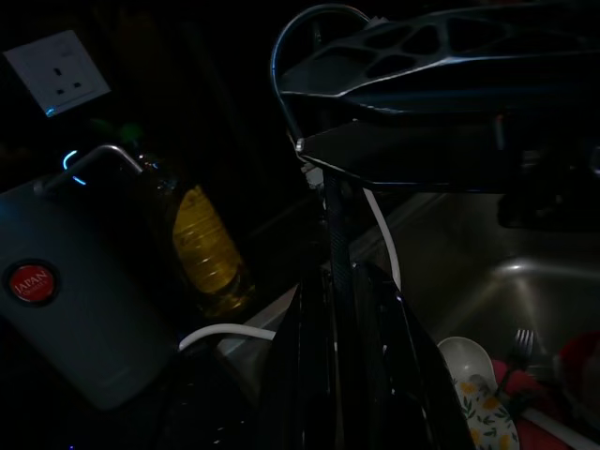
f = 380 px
closer one? the fork @ (519, 348) / point (469, 236)
Answer:
fork @ (519, 348)
Calculate the distance from point (553, 315) to point (525, 417). In m, please.
Answer:
0.204
How far is point (427, 206) from me, looking through this camera, in m?
Answer:
0.578
Point (525, 417) — depth, in m?
Answer:
0.392
What depth would a depth sensor at the camera report for point (113, 277), in m?
Answer:
0.399
How far apart, point to point, are the fork @ (519, 348) and point (469, 236), in m?
Answer:
0.178
